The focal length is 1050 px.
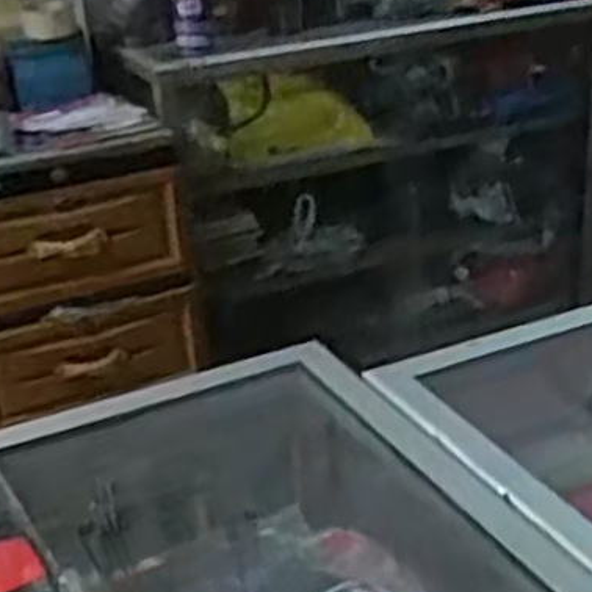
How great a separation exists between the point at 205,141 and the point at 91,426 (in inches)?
49.08

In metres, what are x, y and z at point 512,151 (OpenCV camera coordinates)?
(0.471, -0.313, 2.298)

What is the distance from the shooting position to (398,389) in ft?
2.599

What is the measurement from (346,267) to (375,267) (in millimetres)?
73

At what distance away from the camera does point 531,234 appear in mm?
2328

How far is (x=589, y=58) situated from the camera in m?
2.277

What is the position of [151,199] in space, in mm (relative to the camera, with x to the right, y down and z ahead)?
(-235, -155, 1719)

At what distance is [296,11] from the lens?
6.727ft

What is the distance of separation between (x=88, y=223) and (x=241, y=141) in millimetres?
461

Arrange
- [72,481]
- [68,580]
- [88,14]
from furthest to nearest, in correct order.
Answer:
[88,14]
[72,481]
[68,580]

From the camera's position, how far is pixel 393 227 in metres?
2.237

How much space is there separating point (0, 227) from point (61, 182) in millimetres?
118

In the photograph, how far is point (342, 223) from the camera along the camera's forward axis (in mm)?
2167

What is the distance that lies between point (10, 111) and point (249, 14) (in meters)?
0.534

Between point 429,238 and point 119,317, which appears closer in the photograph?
point 119,317

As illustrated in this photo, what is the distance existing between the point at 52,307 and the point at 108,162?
25.7 cm

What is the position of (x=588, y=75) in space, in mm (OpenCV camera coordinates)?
(626, -469, 2276)

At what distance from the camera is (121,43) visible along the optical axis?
79.51 inches

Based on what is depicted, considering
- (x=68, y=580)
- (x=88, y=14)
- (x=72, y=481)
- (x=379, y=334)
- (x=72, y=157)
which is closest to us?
(x=68, y=580)

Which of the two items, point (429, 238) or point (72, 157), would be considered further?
point (429, 238)

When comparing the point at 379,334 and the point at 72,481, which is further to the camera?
the point at 379,334

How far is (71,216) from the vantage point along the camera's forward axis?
5.544ft

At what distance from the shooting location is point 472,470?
2.286 feet
